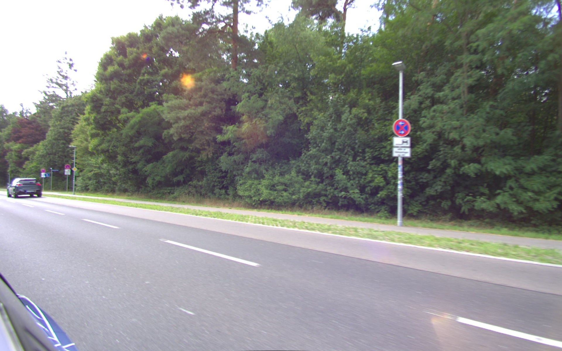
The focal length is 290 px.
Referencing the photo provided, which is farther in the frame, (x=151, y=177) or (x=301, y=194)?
(x=151, y=177)

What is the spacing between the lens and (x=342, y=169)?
1533 cm

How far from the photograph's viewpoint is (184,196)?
2316 cm

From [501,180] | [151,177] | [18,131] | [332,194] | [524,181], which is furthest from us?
[18,131]

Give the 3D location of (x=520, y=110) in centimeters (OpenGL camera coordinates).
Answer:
(962, 246, -1151)

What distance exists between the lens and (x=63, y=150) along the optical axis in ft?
147

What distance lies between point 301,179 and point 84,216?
9.82 meters

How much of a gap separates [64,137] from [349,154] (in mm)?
48028

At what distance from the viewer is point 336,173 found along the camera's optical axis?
14884 mm

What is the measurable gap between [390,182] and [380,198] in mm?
889

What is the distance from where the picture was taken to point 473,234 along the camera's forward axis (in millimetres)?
8269

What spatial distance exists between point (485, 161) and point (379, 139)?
5.05m

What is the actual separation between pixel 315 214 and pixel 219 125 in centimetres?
975

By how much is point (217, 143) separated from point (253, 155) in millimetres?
4779

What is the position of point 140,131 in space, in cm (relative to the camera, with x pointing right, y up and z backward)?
(-1227, 380, -2643)

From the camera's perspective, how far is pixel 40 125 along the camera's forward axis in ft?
183

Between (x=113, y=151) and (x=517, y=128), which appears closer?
(x=517, y=128)

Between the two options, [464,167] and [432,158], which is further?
[432,158]

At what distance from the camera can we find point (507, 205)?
32.9 ft

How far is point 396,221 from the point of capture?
10.6 metres

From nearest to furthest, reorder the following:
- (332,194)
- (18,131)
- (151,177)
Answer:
(332,194) < (151,177) < (18,131)

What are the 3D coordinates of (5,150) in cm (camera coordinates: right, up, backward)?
(-5495, 471, -5914)

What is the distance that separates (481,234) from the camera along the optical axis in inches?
318
